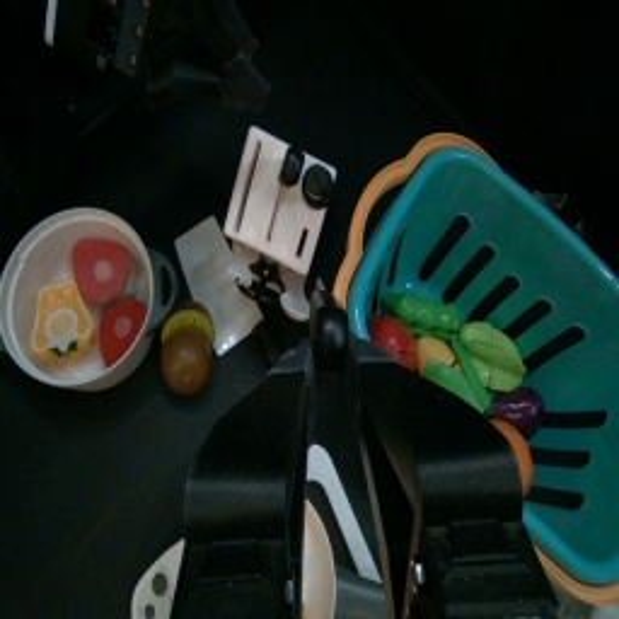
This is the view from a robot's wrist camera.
the spot at pixel x=107, y=508 → the spot at pixel x=441, y=129 length (cm):
47.9
the spot at pixel x=158, y=542 or the spot at pixel x=119, y=83 nearer camera:
spot at pixel x=158, y=542
camera-to-spot at pixel x=107, y=508 distance (cm):
32.4
the spot at pixel x=279, y=288 z distance from camera (cm):
32.8
depth of the spot at pixel x=61, y=588 (cm):
30.5
the spot at pixel x=81, y=259 z-depth (cm):
34.4
